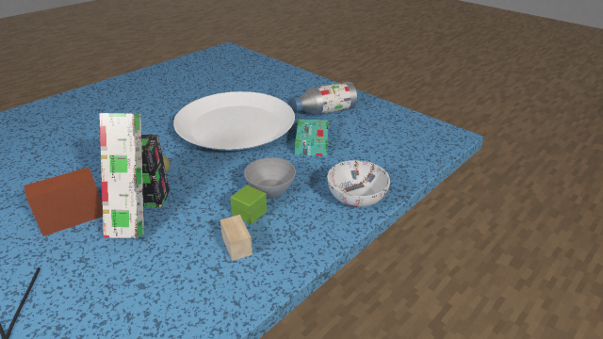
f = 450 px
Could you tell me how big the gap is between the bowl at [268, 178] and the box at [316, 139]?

3.0 in

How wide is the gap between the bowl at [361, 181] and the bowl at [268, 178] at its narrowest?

2.0 in

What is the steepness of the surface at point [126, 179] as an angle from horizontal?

60 degrees

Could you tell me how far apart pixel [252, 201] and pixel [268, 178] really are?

4.1 in

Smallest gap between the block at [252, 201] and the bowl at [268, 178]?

0.2 in

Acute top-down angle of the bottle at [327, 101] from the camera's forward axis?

68 degrees

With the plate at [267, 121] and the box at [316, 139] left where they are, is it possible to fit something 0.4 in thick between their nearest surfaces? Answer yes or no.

No

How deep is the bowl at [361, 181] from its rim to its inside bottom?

1.3 in

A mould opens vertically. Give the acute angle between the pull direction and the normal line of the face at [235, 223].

0 degrees

